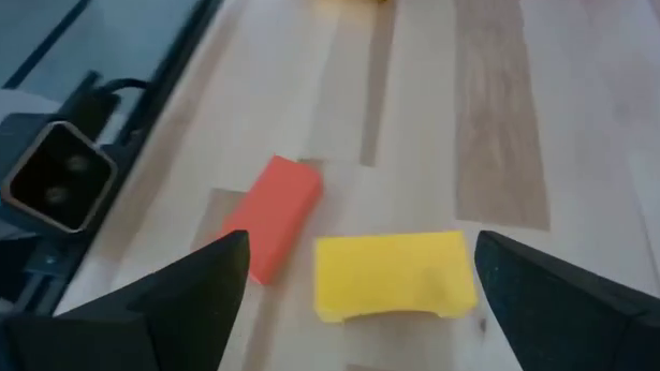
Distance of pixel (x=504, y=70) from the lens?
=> Approx. 22.4 centimeters.
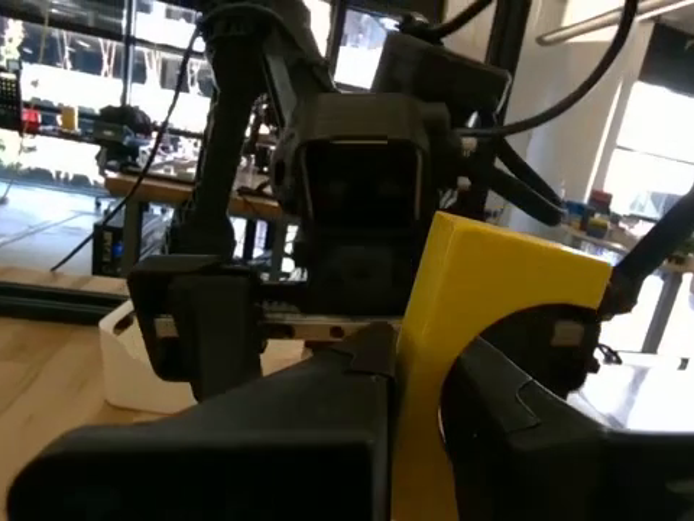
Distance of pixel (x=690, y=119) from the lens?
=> Approx. 461.3 centimeters.
